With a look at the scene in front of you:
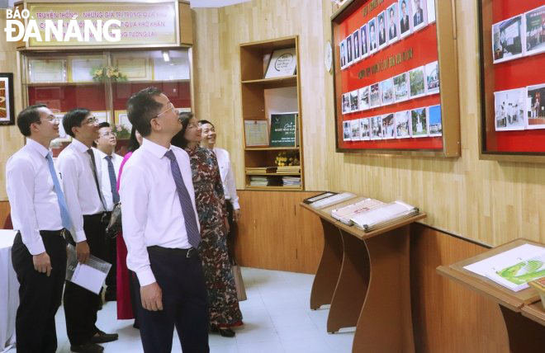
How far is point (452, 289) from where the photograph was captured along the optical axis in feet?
8.41

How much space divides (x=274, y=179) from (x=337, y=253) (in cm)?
171

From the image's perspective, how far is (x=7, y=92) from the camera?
5785 millimetres

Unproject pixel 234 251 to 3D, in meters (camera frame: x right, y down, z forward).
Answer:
(-0.43, 0.85, 5.79)

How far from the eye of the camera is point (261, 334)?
12.0 feet

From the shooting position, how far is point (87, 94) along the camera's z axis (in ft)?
19.3

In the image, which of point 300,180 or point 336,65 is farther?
point 300,180

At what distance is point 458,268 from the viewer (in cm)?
177

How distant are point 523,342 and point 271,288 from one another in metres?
3.29

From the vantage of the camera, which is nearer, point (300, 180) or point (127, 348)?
point (127, 348)

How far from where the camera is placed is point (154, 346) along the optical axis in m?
2.17

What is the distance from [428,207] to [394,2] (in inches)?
46.9

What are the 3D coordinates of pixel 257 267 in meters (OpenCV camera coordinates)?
(-0.17, 1.01, 5.64)

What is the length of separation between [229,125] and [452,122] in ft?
12.0

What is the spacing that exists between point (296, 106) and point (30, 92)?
9.95 ft

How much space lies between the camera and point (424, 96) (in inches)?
104

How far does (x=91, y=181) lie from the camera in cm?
353

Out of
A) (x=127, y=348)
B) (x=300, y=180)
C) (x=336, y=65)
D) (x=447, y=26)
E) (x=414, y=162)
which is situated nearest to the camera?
(x=447, y=26)

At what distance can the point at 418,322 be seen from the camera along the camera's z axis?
302 cm

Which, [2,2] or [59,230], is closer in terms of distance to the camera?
[59,230]

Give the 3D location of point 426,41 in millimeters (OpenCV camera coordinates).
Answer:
(775, -679, 2574)

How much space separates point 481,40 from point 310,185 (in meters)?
3.23

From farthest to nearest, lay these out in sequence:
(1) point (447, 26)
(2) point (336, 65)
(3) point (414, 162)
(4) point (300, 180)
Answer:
1. (4) point (300, 180)
2. (2) point (336, 65)
3. (3) point (414, 162)
4. (1) point (447, 26)
